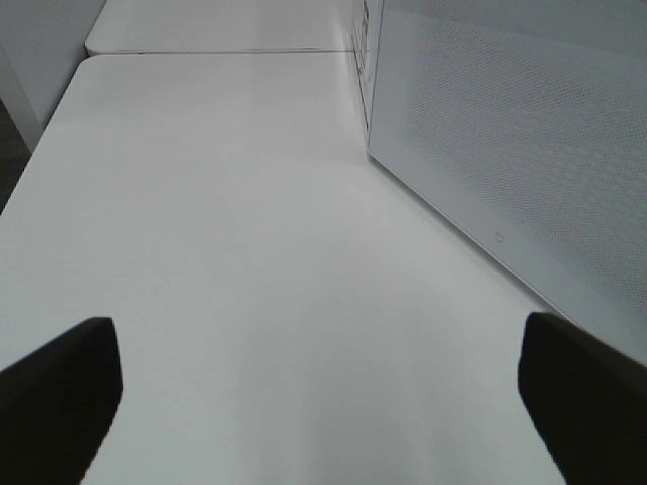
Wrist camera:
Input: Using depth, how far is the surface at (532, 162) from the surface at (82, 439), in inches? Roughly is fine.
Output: 13 in.
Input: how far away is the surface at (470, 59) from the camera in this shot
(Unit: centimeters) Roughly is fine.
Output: 37 cm.
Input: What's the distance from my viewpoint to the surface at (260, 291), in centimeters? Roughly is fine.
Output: 42 cm.
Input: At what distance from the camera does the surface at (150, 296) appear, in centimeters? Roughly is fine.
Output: 41 cm.
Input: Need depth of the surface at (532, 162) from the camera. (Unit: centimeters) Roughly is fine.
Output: 35 cm.
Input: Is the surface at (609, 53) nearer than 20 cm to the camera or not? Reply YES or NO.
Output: NO.
